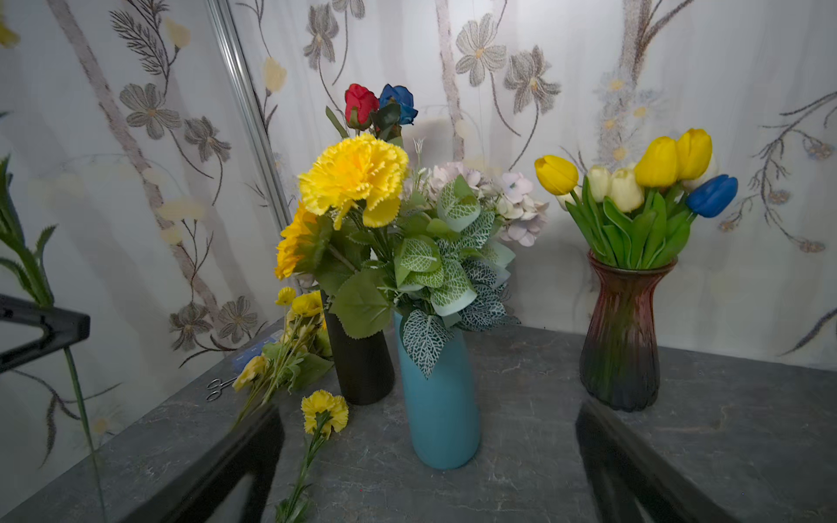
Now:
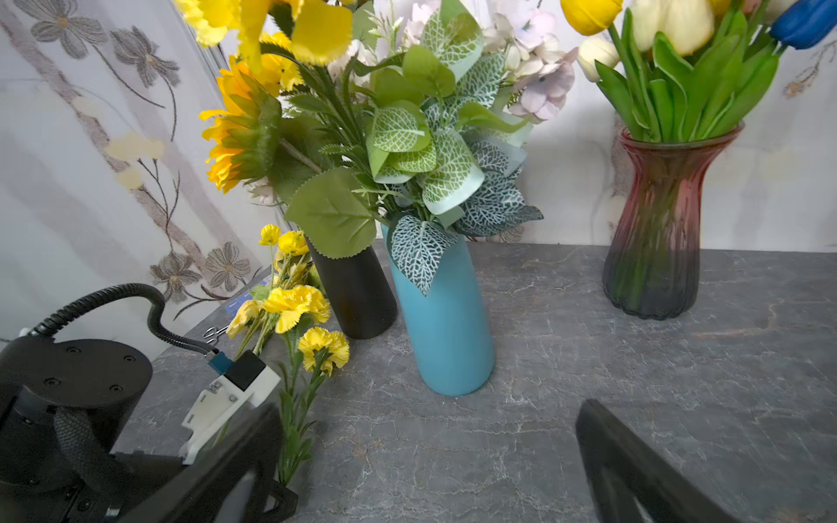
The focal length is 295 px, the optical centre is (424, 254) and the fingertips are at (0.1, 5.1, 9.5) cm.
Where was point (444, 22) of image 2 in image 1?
[456, 193]
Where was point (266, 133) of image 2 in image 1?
[322, 244]
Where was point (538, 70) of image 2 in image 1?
[520, 216]
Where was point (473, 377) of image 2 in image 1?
[461, 453]
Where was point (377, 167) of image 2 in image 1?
[401, 279]
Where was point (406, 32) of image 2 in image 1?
[427, 181]
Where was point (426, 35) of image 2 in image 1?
[443, 194]
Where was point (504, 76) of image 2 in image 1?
[494, 222]
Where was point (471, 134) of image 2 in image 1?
[469, 258]
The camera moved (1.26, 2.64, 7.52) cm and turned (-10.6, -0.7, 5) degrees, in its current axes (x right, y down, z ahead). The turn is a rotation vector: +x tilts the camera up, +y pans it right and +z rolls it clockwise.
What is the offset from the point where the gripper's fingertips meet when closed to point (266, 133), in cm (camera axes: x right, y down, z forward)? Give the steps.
Same point in image 1: (322, 244)
Lens distortion: small, but non-square pixels can throw off triangulation
Depth by eye ≈ 20.5 cm
Right of the camera ≈ -11.0 cm
Down from the camera ≈ -7.9 cm
Offset = (right, down, depth) - fingertips = (-11.0, -7.9, 20.5) - (0.1, 5.1, 9.5) = (-11.1, -13.0, 11.0) cm
Between the fingers? no
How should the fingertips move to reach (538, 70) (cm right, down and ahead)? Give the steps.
Same point in image 1: (520, 216)
Lens distortion: small, but non-square pixels can throw off triangulation
Depth by eye ≈ 22.3 cm
Right of the camera ≈ 8.6 cm
Down from the camera ≈ -12.9 cm
Offset = (right, down, depth) - fingertips = (8.6, -12.9, 22.3) - (0.1, 5.1, 9.5) = (8.5, -18.0, 12.8) cm
Between the fingers? no
